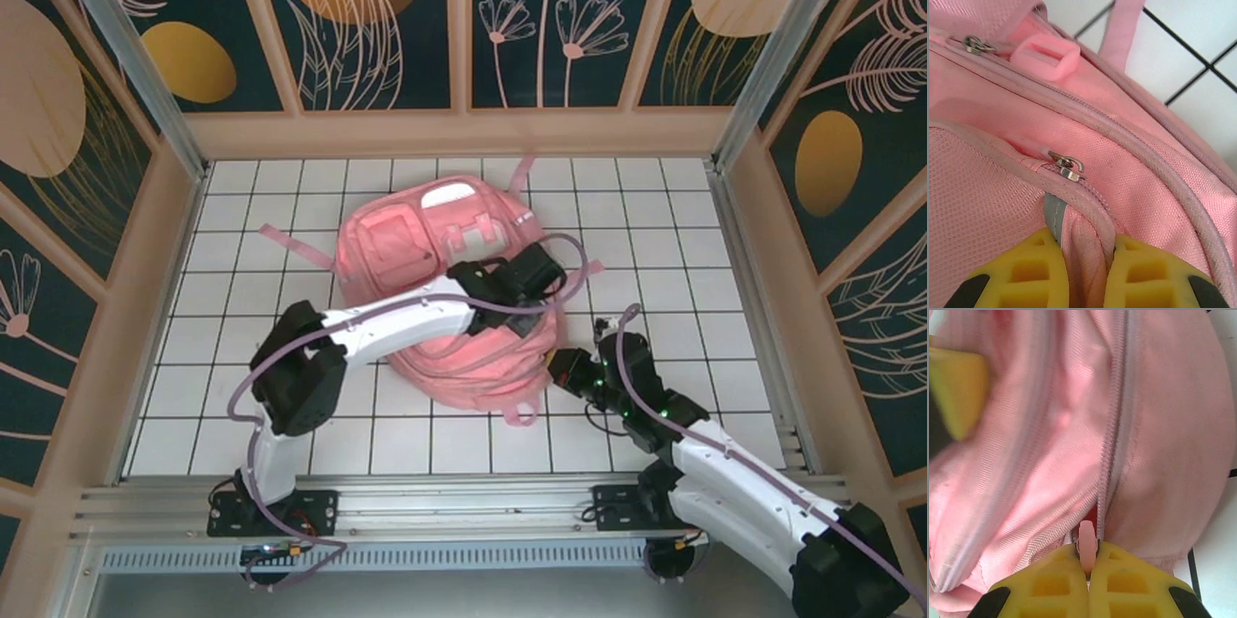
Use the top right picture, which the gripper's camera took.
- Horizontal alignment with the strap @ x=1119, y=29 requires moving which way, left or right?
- Right.
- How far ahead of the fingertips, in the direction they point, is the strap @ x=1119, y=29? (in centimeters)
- 17.9 cm.
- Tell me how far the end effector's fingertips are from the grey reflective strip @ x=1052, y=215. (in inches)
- 0.9 in.
